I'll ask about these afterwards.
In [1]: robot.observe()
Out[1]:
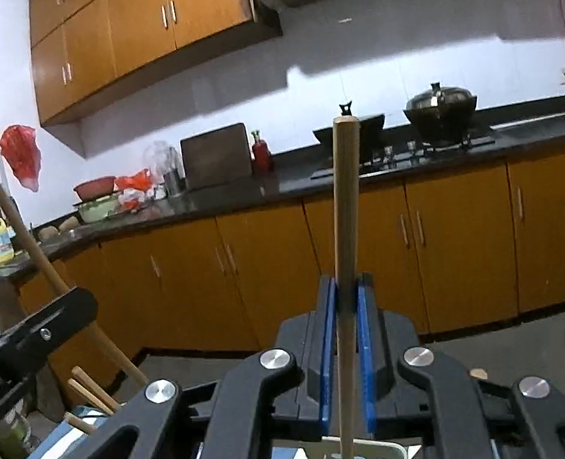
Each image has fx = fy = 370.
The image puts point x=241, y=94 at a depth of 1.9 m.
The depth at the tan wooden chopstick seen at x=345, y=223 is 0.1 m.
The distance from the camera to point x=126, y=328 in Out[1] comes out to 1.9 m.
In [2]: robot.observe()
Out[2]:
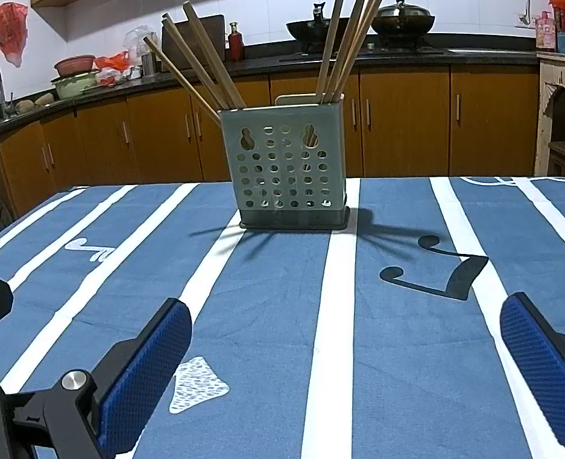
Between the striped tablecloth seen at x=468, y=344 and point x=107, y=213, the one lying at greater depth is point x=107, y=213.
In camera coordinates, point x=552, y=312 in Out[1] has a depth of 1.3 m.
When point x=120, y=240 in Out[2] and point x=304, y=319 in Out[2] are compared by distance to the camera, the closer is point x=304, y=319 in Out[2].
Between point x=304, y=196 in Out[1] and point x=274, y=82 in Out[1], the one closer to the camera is point x=304, y=196 in Out[1].
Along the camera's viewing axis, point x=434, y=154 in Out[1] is 1.3 m out.
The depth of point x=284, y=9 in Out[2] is 1.8 m.
